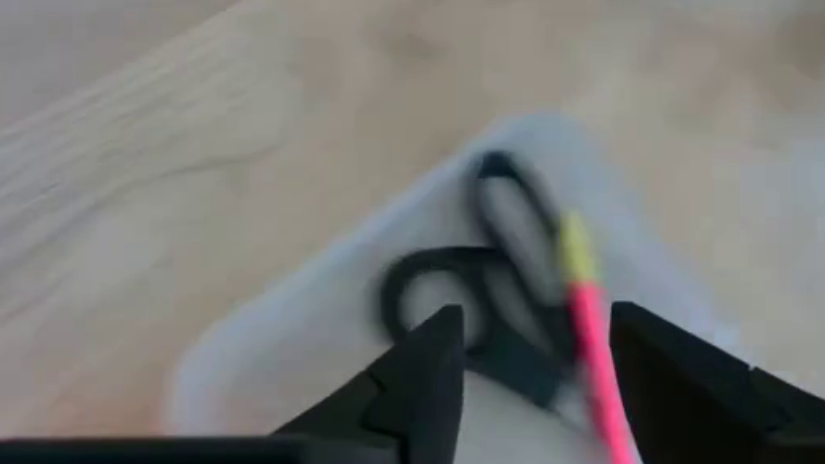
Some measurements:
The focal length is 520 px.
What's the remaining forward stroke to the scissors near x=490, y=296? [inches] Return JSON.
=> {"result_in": 2.2}
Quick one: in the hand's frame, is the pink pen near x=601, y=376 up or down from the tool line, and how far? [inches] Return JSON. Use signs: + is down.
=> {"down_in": 2.1}
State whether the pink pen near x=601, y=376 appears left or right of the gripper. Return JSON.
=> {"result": "right"}
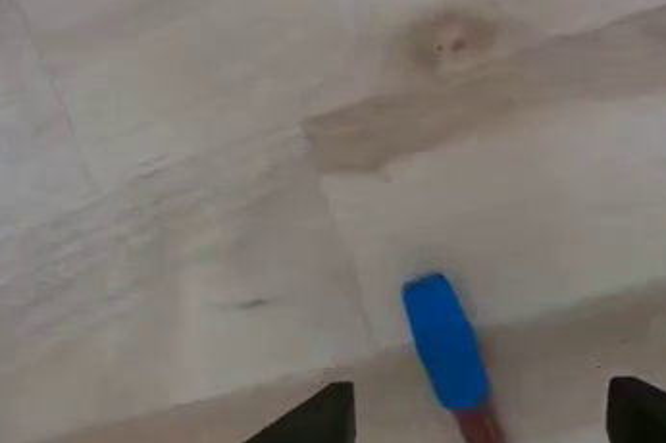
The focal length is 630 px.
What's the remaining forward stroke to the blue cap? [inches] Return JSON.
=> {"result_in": 1.1}
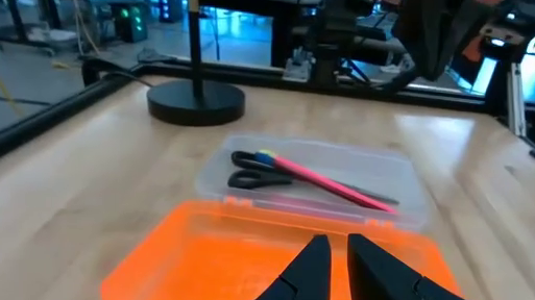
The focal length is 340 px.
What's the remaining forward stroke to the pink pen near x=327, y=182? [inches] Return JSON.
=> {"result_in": 10.1}
